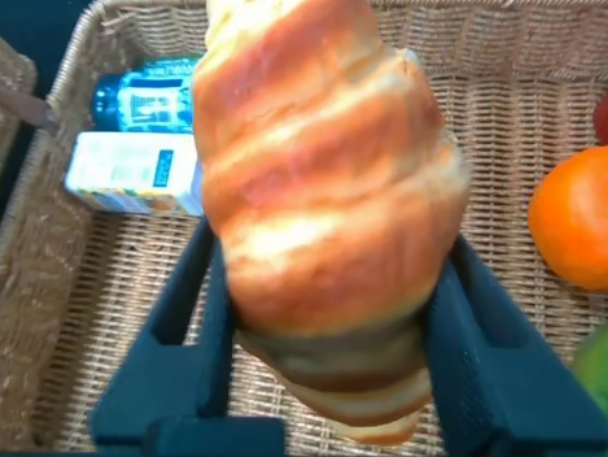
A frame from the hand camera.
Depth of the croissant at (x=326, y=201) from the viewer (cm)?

8.4 centimetres

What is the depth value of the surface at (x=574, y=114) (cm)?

27.7 centimetres

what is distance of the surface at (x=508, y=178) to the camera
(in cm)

26.7 centimetres

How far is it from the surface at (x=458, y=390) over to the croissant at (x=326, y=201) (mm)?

46 millimetres

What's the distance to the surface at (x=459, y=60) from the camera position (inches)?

11.2 inches

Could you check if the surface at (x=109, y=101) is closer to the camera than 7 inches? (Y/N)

N

